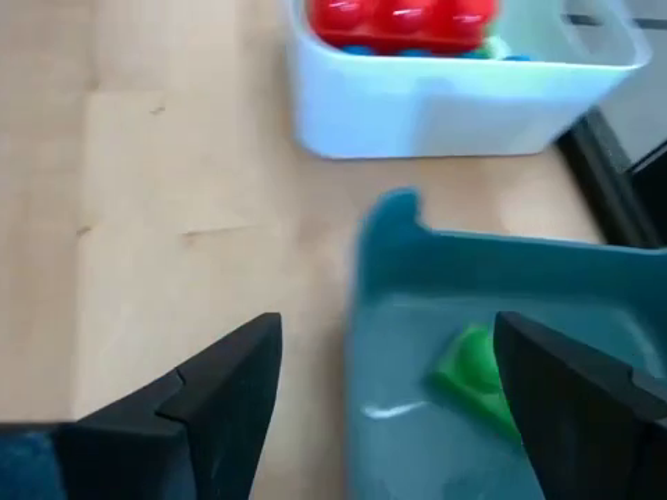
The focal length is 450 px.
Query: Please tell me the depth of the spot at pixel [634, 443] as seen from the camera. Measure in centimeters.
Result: 6.0 cm
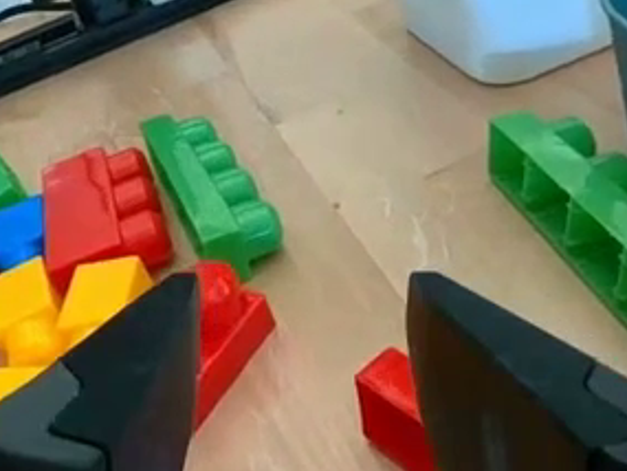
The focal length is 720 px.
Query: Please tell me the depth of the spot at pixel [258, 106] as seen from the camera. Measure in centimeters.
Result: 44.5 cm
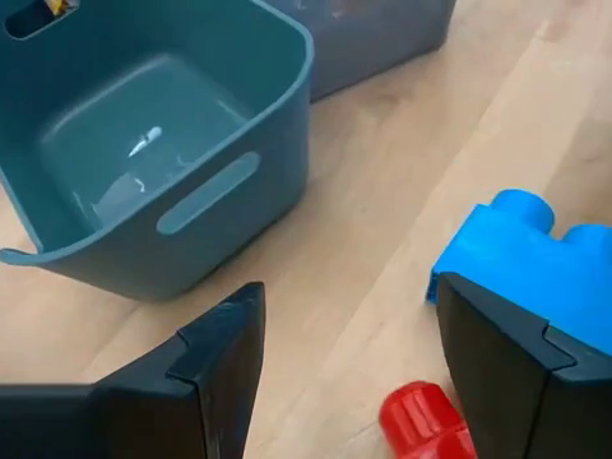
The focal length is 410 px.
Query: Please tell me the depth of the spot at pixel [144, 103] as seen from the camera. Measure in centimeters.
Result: 28.6 cm
